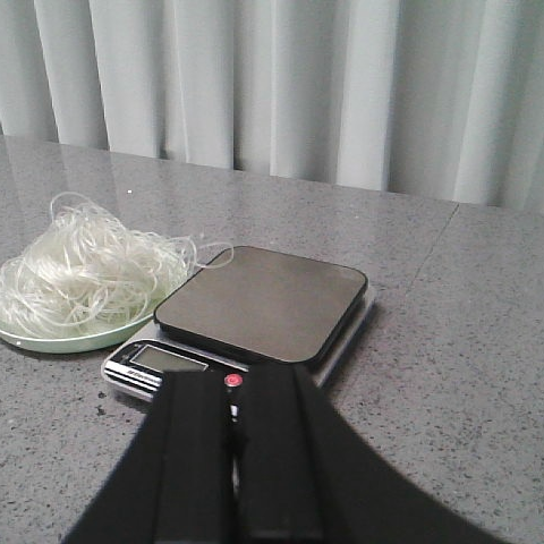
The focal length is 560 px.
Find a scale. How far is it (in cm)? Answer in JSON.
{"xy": [263, 306], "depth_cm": 43.3}
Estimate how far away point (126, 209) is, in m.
0.719
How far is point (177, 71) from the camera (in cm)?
83.4
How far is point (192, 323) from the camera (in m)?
0.416
